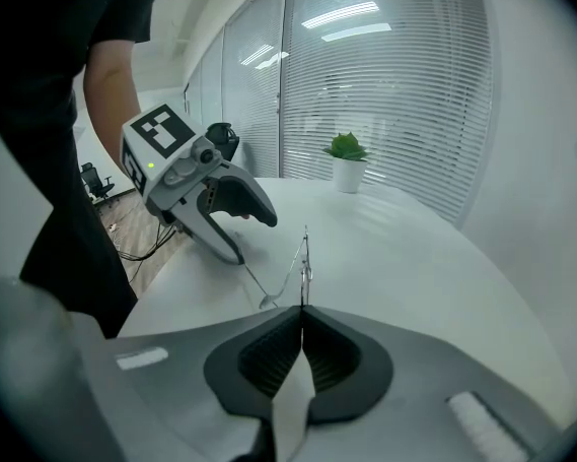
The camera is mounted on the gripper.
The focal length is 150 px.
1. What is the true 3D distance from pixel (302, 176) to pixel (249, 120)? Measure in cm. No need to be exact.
80 cm.
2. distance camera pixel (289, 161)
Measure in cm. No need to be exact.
105 cm.
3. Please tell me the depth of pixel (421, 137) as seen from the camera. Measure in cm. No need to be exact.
43 cm.
